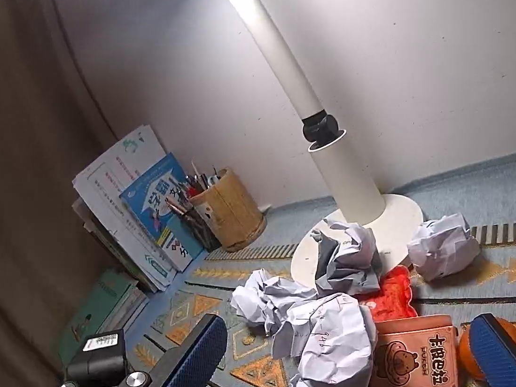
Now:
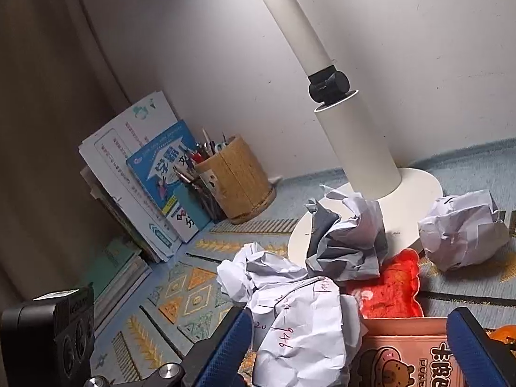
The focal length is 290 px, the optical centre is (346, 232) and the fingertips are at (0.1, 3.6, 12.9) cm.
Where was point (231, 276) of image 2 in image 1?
[247, 300]
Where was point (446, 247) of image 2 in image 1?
[431, 262]
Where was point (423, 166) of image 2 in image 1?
[403, 192]
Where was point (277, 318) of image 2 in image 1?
[315, 326]
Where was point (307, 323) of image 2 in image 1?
[338, 327]
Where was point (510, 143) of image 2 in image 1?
[478, 166]
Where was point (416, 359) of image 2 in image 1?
[418, 348]
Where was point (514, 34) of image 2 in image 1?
[479, 73]
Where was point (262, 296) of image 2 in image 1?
[297, 311]
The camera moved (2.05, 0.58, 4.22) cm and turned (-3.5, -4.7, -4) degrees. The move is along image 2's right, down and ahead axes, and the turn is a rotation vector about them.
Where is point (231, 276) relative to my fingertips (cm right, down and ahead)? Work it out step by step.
In image 1: (247, 300)
Lens distortion: small
Corrected for the turn = (247, 300) rotated by (3.5, 4.7, 4) degrees = (270, 274)
Shift in x = 270 - 231 = 39 px
Pixels from centre = 270 - 346 = -76 px
Depth = (focal length * move right - pixels from centre * move ahead) / shift = (290 * 2.05 - (-76) * 4.22) / 39 = (594.5 - (-320.72)) / 39 = 915.22 / 39 = 23.5 cm
Right of the camera: about -9.9 cm
Down from the camera: about 3.8 cm
Offset = (right, down, depth) - fingertips = (-9.9, 3.8, 23.5) - (0.1, 3.6, 12.9) = (-10.0, 0.2, 10.6) cm
Between the fingers? no
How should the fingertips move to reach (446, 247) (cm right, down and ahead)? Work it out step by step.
In image 1: (431, 262)
Lens distortion: small
Corrected for the turn = (431, 262) rotated by (3.5, 4.7, 4) degrees = (455, 252)
Shift in x = 455 - 446 = 9 px, too small to triangulate
Estimated depth: about 16.6 cm
Right of the camera: about 6.0 cm
Down from the camera: about 0.9 cm
Offset = (right, down, depth) - fingertips = (6.0, 0.9, 16.6) - (0.1, 3.6, 12.9) = (5.9, -2.7, 3.7) cm
Between the fingers? no
